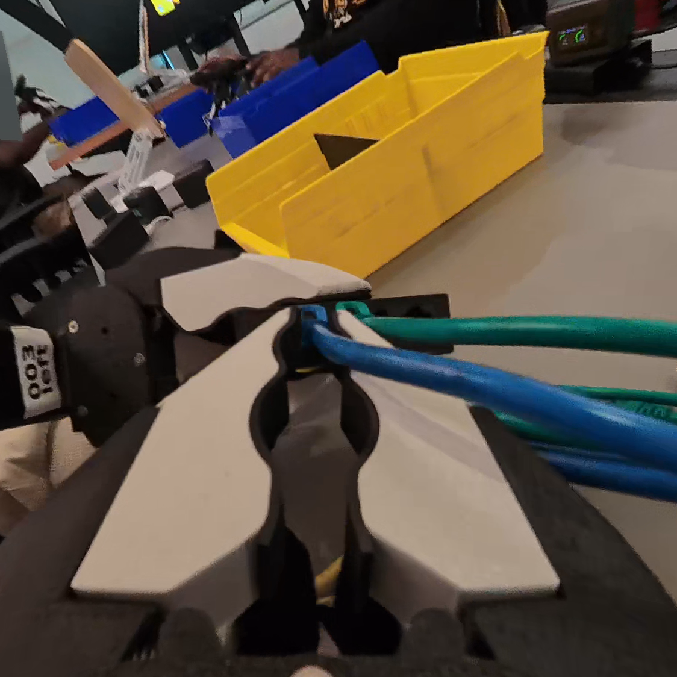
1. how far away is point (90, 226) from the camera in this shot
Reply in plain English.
From the lens, point (90, 226) is about 1.202 metres away.
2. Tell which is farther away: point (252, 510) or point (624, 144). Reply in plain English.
Checking point (252, 510) against point (624, 144), the farther from the camera turns out to be point (624, 144).
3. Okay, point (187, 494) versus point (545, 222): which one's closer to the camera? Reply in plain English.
Of point (187, 494) and point (545, 222), nearest the camera position is point (187, 494).
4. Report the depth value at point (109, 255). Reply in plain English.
Looking through the camera, point (109, 255) is about 0.785 metres away.
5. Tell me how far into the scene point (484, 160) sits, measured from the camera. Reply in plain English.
The z-distance from the camera to point (484, 160) is 0.457 metres.
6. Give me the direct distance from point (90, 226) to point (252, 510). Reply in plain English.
The actual distance between point (90, 226) and point (252, 510) is close to 1.318 metres.
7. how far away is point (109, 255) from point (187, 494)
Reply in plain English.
Taking depth into account, point (187, 494) and point (109, 255) are 0.808 metres apart.
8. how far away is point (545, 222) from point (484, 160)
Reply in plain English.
Between point (484, 160) and point (545, 222), the distance is 0.093 metres.
